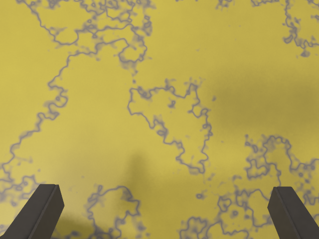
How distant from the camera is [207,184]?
0.549ft

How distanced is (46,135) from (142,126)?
0.061 meters

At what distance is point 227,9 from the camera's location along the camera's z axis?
0.193 meters

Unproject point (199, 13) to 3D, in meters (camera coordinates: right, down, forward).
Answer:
(0.030, -0.079, 0.191)

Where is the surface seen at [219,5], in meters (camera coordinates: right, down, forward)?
(0.045, -0.087, 0.193)

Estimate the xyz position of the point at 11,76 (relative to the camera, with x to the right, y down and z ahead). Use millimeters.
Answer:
(-96, -28, 172)

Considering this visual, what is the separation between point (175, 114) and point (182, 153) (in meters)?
0.026

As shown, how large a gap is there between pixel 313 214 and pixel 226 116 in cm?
8.7

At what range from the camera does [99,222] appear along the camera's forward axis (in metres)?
0.159

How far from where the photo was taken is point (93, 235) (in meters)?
0.157

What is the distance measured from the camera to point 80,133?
0.552 feet

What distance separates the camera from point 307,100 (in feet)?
0.602

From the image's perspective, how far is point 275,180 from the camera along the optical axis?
0.560 ft

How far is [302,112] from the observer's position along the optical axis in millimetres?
182

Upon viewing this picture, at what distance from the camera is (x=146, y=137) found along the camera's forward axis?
171mm

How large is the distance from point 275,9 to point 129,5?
0.368 feet

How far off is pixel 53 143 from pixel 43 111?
2.2 centimetres
